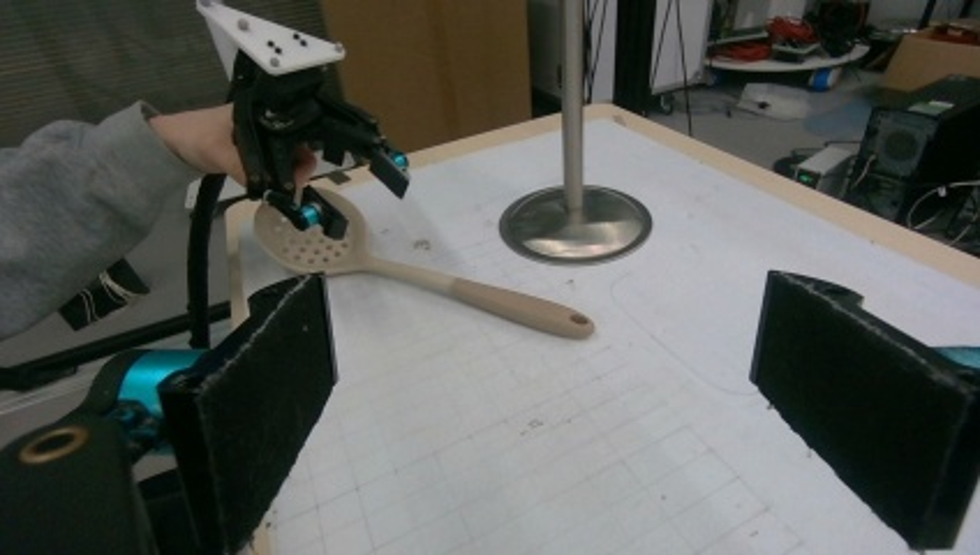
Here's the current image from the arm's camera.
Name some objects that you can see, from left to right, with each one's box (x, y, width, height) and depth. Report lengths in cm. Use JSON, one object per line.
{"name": "beige slotted spoon", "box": [254, 190, 340, 150], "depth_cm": 46.2}
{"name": "cardboard box", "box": [321, 0, 211, 153], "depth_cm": 198.9}
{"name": "metal pole stand", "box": [499, 0, 153, 264], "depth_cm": 48.5}
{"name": "black computer tower", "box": [846, 76, 134, 148], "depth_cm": 141.3}
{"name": "cardboard box", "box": [881, 28, 99, 64], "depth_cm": 226.8}

